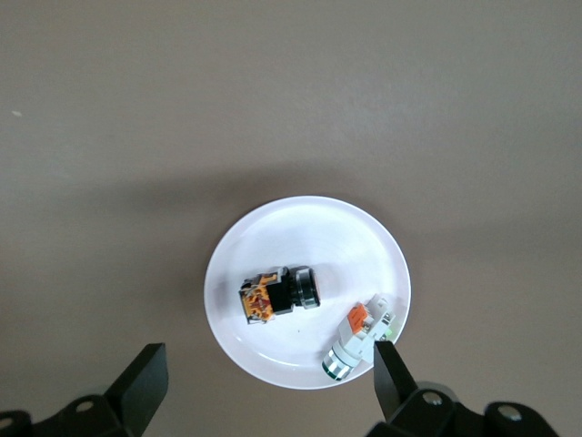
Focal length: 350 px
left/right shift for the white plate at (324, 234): Right: 0.040 metres.
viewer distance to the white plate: 0.318 metres.
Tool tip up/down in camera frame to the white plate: Up.
